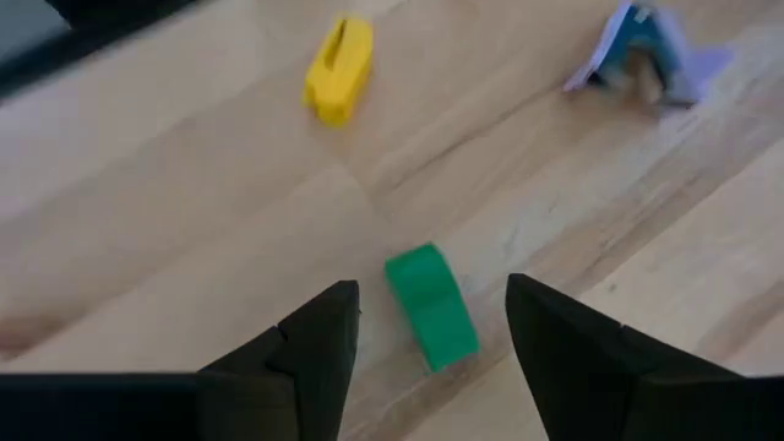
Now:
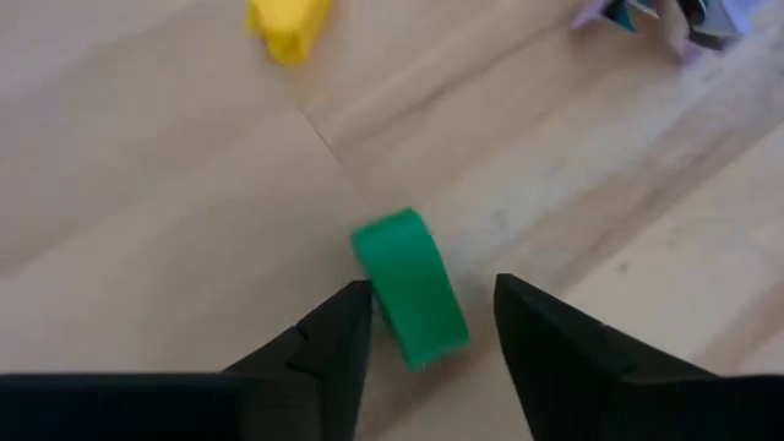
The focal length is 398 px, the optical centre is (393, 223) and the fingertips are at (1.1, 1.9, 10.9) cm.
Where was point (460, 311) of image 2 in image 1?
[473, 325]
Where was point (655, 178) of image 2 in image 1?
[641, 212]
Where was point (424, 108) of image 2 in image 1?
[443, 158]
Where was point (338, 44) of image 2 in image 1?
[372, 106]
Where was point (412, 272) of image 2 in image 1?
[432, 293]
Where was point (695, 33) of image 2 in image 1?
[667, 91]
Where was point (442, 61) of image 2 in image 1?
[457, 120]
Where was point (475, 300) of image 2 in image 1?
[487, 316]
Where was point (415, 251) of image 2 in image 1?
[434, 277]
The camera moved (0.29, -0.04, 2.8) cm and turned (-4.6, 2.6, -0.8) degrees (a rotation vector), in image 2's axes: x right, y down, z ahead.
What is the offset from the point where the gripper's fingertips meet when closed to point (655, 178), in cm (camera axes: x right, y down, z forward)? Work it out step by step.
Match in image 1: (641, 212)
Lens distortion: small
Corrected for the turn = (641, 212) rotated by (4.6, -2.6, 0.8) degrees = (618, 184)
Parallax in x = 618 - 655 = -37 px
Pixels from centre = 618 - 393 = 225 px
Depth = (focal length · move right - pixels from centre · move ahead) / parallax = (398 · 0.29 - 225 · 2.8) / (-37) = (115.42 - 630) / (-37) = -514.58 / (-37) = 13.9 cm
Right of the camera ≈ 9.3 cm
Down from the camera ≈ -1.6 cm
Offset = (right, down, depth) - fingertips = (9.3, -1.6, 13.9) - (1.1, 1.9, 10.9) = (8.2, -3.5, 3.0) cm
Between the fingers? no
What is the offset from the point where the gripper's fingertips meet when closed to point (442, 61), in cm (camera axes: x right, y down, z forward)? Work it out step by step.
Match in image 1: (457, 120)
Lens distortion: small
Corrected for the turn = (457, 120) rotated by (4.6, -2.6, 0.8) degrees = (442, 87)
Parallax in y = 87 - 61 = 26 px
Pixels from centre = 87 - 223 = -136 px
Depth = (focal length · move down - pixels from centre · move ahead) / parallax = (398 · (-0.04) - (-136) · 2.8) / 26 = (-15.92 - (-380.8)) / 26 = 364.88 / 26 = 14.0 cm
Right of the camera = (x - centre x) · depth / focal length = (442 - 393) · 14.0 / 398 = 1.7 cm
Down from the camera = (y - centre y) · depth / focal length = (61 - 223) · 14.0 / 398 = -5.7 cm
Offset = (right, down, depth) - fingertips = (1.7, -5.7, 14.0) - (1.1, 1.9, 10.9) = (0.6, -7.6, 3.1) cm
Between the fingers? no
